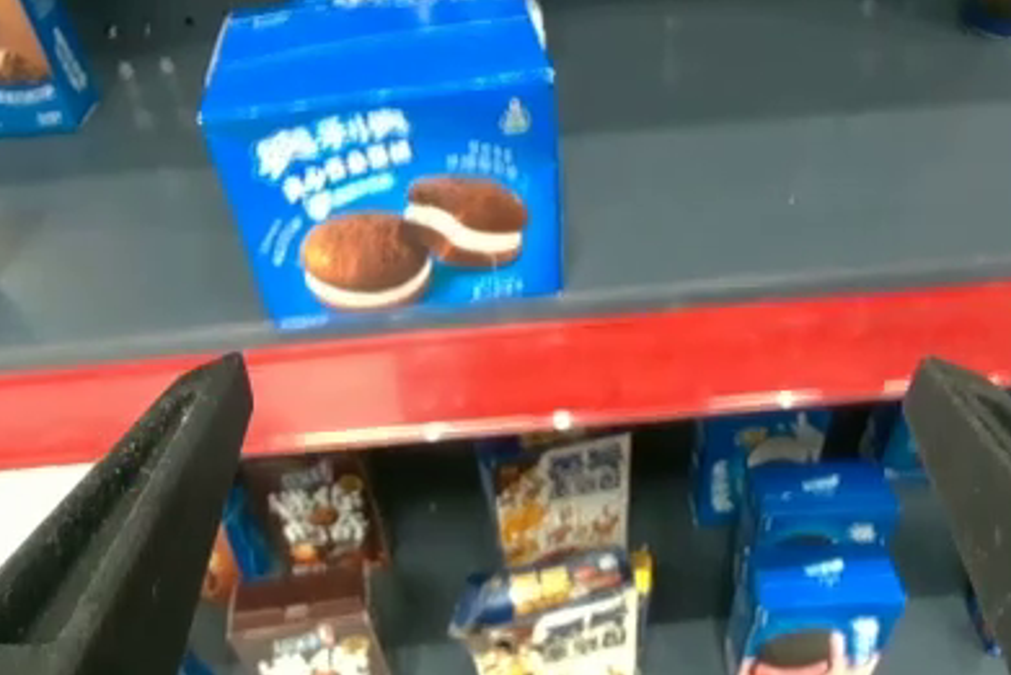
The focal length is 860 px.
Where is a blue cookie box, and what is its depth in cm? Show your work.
Pixel: (404, 81)
Edges: (220, 177), (558, 132)
Size in pixels = √((558 − 220)² + (177 − 132)²) = 341 px
Actual size ≈ 10.4 cm
Distance = focal length × actual size ÷ size in pixels = 860 × 10.4 ÷ 341 = 26.2 cm
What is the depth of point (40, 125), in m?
0.434
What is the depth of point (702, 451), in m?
0.680
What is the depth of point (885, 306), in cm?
30.6
